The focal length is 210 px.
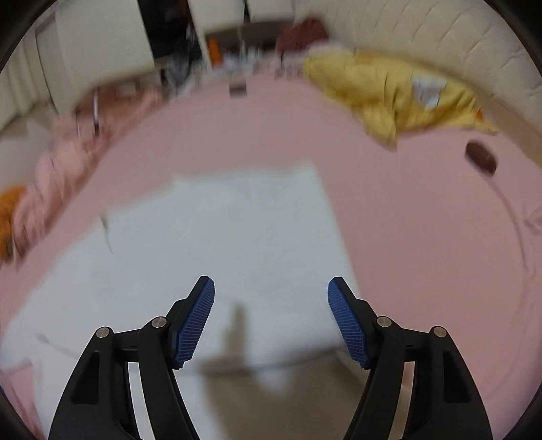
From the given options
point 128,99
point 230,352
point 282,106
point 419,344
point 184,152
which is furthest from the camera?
point 128,99

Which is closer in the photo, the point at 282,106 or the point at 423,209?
the point at 423,209

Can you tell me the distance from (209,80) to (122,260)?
1.360 meters

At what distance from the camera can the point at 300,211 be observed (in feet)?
0.653

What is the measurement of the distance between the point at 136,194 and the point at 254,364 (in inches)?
13.25

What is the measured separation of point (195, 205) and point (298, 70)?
80.5cm

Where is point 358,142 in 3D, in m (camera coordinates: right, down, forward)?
(0.144, -0.138, 0.297)

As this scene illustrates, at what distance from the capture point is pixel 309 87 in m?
0.587

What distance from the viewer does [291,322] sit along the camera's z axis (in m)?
0.133

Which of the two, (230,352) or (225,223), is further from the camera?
(225,223)

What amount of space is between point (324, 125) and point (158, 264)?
0.360 m

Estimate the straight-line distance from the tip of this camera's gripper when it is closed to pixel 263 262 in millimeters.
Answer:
43

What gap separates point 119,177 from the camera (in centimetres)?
39.3

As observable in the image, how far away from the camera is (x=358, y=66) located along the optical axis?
1.157ft

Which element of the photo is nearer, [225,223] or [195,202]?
[225,223]

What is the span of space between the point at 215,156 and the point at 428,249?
0.334 meters

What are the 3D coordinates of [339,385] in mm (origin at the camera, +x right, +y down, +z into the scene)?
(45, 102, 100)

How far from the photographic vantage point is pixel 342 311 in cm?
9.2

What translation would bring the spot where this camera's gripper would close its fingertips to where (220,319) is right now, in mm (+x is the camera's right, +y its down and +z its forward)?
(-39, 34, 15)

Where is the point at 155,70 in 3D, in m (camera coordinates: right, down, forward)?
(-0.646, -0.886, 0.792)

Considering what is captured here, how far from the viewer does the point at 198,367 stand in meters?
0.121

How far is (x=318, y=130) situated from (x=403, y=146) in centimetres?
15.3

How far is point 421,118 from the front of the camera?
0.274 metres

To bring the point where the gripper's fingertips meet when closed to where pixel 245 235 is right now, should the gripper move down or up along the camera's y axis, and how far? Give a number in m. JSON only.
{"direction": "up", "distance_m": 0.029}

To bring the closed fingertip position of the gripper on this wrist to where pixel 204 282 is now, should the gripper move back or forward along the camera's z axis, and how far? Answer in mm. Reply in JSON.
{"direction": "back", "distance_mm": 22}

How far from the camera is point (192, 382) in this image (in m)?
0.114

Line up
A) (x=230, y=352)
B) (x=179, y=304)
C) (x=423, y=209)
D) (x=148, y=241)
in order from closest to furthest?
(x=179, y=304) → (x=230, y=352) → (x=423, y=209) → (x=148, y=241)
